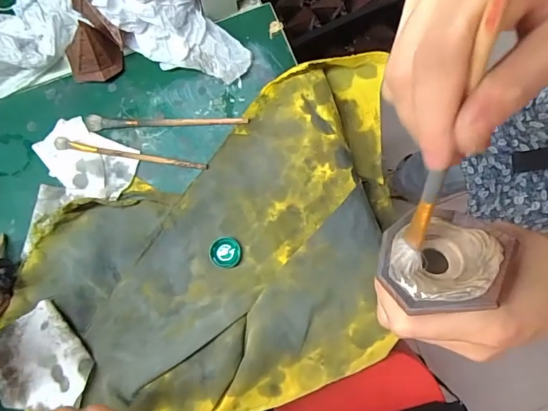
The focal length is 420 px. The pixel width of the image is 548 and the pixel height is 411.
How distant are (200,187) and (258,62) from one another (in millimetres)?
164

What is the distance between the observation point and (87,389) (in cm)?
40.5

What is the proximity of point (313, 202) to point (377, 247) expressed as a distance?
8.4cm

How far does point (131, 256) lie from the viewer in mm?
446

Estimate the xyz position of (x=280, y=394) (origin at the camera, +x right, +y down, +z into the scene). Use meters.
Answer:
(0.007, 0.191, 0.424)

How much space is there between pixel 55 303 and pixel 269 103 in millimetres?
315

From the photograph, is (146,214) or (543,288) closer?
(543,288)

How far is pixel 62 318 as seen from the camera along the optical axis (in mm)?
423

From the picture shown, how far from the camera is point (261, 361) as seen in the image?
0.409 metres

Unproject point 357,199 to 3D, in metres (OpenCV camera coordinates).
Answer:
(0.093, -0.007, 0.464)

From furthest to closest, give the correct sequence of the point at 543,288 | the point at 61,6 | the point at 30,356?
the point at 61,6
the point at 30,356
the point at 543,288

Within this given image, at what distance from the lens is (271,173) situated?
0.469 meters

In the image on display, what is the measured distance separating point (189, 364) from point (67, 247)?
0.595ft

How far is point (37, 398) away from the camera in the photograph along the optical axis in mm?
399

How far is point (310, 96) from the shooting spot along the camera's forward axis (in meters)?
0.484

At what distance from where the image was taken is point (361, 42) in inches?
41.40

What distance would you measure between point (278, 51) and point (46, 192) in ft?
0.998

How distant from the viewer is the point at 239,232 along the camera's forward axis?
1.492 feet

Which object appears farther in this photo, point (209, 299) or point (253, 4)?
point (253, 4)

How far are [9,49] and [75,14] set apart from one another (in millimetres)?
89

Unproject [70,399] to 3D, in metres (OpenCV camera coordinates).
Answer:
(-0.192, 0.183, 0.395)

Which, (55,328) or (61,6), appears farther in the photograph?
(61,6)

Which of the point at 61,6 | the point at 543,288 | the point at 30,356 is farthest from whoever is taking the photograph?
the point at 61,6
